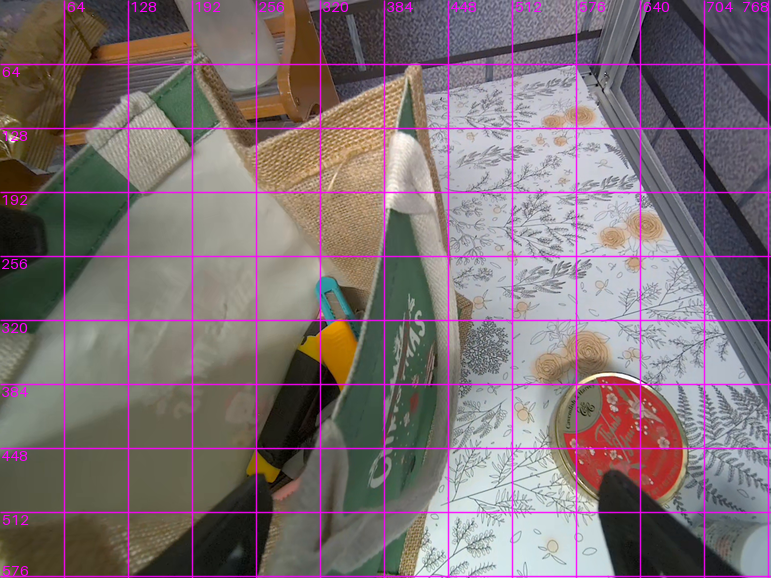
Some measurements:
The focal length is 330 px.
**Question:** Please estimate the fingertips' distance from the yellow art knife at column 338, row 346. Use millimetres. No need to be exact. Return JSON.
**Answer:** {"result_mm": 234}

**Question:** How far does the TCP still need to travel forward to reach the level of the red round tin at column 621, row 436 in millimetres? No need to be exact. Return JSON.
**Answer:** {"result_mm": 136}

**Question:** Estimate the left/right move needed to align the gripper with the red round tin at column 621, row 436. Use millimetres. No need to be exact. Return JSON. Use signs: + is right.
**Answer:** {"right_mm": 153}

